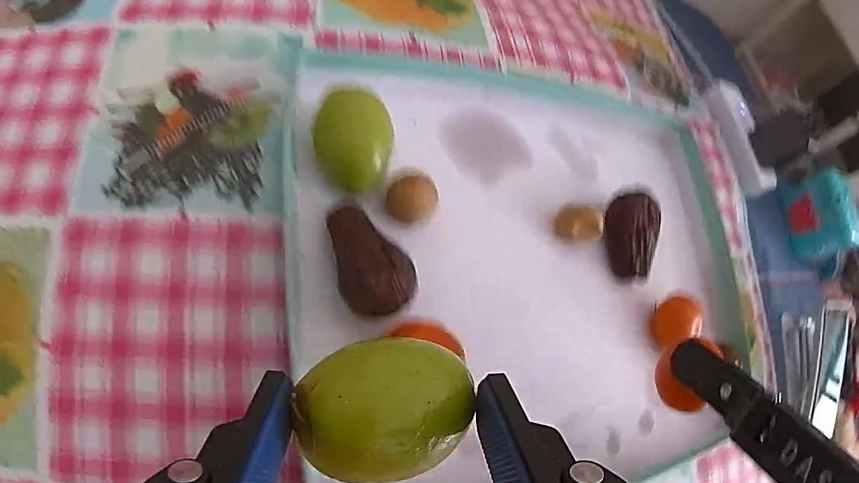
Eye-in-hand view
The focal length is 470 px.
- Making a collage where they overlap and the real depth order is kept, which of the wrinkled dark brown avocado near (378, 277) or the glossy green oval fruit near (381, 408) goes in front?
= the glossy green oval fruit
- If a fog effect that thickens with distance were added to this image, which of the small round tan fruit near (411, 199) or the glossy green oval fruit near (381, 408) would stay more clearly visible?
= the glossy green oval fruit
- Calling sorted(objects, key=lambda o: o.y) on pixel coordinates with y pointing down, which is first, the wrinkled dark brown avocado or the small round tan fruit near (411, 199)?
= the small round tan fruit
